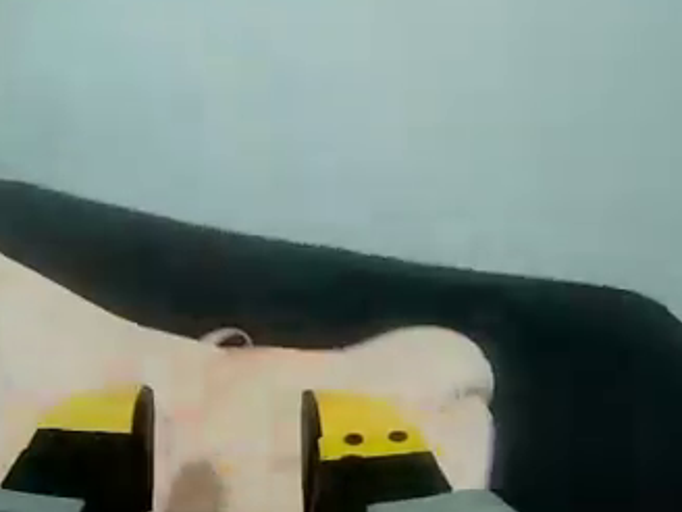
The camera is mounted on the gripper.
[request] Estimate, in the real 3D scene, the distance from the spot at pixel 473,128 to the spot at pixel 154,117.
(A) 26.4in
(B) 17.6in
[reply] (B) 17.6in
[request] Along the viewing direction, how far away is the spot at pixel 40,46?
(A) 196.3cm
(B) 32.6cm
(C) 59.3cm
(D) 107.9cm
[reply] (C) 59.3cm
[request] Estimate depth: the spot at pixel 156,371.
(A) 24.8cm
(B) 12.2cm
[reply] (A) 24.8cm
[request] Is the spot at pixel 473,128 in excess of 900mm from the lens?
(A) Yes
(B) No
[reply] (B) No
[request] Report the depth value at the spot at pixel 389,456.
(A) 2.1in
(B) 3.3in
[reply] (B) 3.3in
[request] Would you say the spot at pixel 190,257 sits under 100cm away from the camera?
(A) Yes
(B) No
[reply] (A) Yes
